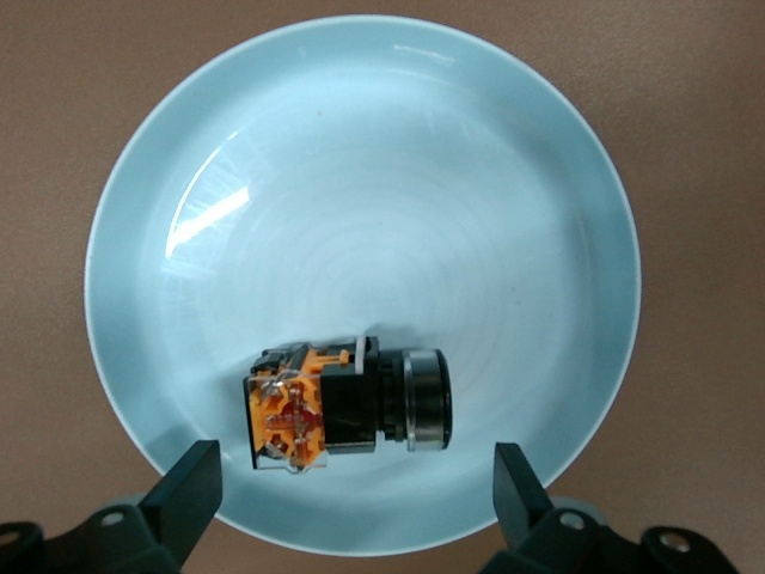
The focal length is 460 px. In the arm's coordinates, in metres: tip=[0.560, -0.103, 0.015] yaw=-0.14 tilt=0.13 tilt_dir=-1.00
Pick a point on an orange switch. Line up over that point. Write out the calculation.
Orange switch: at (347, 407)
Spot straight below the gripper: (356, 441)
Offset right in the image ~ -0.003 m
Offset up in the image ~ 0.028 m
Image right, in the arm's axes = (cos(yaw), sin(yaw)) = (cos(-0.14), sin(-0.14)) = (0.990, -0.140)
Image up, in the arm's axes = (-sin(yaw), cos(yaw)) = (0.140, 0.990)
Move = offset right * image right + offset up * image up = -0.003 * (0.990, -0.140) + 0.028 * (0.140, 0.990) = (0.001, 0.028) m
New position = tip + move = (0.560, -0.103) + (0.001, 0.028) = (0.561, -0.075) m
Distance to move = sqrt(0.001**2 + 0.028**2) = 0.028 m
Lined up before the move (within 0.02 m)? 0.028 >= 0.02, so no
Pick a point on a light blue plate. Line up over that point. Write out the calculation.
Light blue plate: at (359, 179)
Spot straight below the gripper: (356, 441)
Offset right in the image ~ 0.004 m
Offset up in the image ~ 0.100 m
Image right, in the arm's axes = (cos(yaw), sin(yaw)) = (cos(-0.14), sin(-0.14)) = (0.990, -0.140)
Image up, in the arm's axes = (-sin(yaw), cos(yaw)) = (0.140, 0.990)
Move = offset right * image right + offset up * image up = 0.004 * (0.990, -0.140) + 0.100 * (0.140, 0.990) = (0.018, 0.098) m
New position = tip + move = (0.560, -0.103) + (0.018, 0.098) = (0.578, -0.005) m
Distance to move = sqrt(0.018**2 + 0.098**2) = 0.100 m
Lined up before the move (within 0.02 m)? 0.100 >= 0.02, so no
